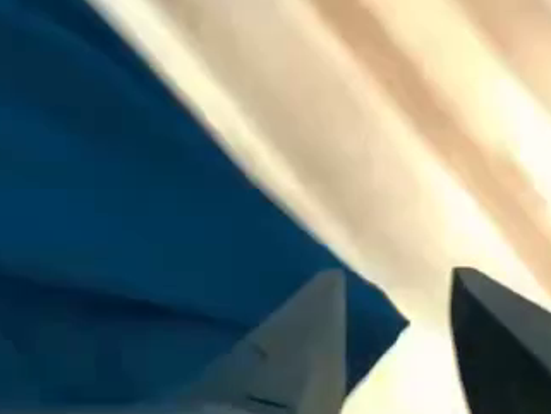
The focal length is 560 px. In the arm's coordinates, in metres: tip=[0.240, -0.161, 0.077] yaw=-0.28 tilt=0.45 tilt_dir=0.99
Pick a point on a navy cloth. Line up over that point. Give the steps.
Navy cloth: at (45, 253)
Going straight down, the gripper lands at: (345, 268)
Gap right in the image ≈ -0.096 m
Gap up in the image ≈ 0.005 m
Image right, in the arm's axes = (cos(yaw), sin(yaw)) = (cos(-0.28), sin(-0.28)) = (0.961, -0.276)
Image up, in the arm's axes = (-sin(yaw), cos(yaw)) = (0.276, 0.961)
Move = gap right × image right + gap up × image up = -0.096 × (0.961, -0.276) + 0.005 × (0.276, 0.961) = (-0.091, 0.031) m
Goal = tip + move = (0.240, -0.161) + (-0.091, 0.031) = (0.149, -0.130) m
Length of the move = √((-0.091)² + 0.031²) = 0.096 m
Lined up before the move (within 0.02 m)? 0.096 ≥ 0.02, so no
